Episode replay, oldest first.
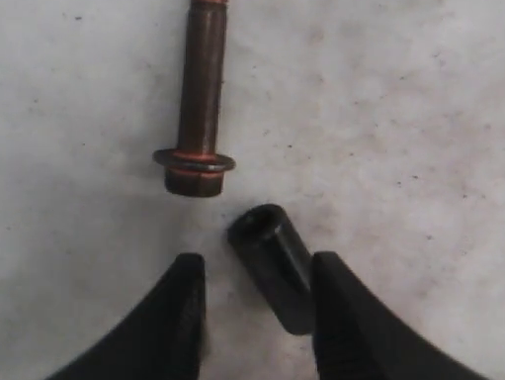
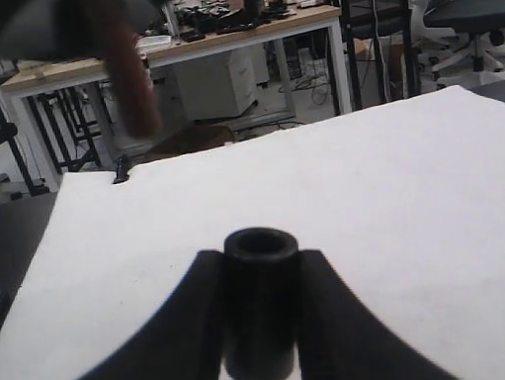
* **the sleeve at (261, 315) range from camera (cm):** 10.9
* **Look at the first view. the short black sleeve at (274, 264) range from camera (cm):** 12.5
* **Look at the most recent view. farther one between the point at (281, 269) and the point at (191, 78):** point at (191, 78)
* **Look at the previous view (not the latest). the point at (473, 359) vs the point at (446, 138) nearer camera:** point at (446, 138)
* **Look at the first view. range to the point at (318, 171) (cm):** 13.7
